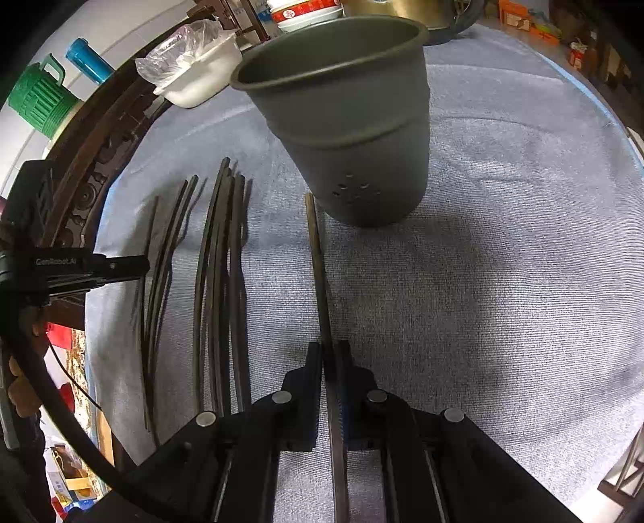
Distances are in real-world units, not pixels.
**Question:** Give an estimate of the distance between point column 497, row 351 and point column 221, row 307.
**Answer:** Roughly 5.9 inches.

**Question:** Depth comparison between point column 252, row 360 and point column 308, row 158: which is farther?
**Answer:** Point column 252, row 360 is more distant.

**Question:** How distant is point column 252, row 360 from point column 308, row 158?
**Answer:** Best guess: 4.2 inches.

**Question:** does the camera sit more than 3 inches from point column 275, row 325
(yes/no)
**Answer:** yes

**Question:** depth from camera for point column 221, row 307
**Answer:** 5.4 inches or so.

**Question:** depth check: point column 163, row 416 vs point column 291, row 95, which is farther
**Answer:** Point column 163, row 416 sits farther back.

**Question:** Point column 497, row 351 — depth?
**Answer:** 3.7 inches or so.

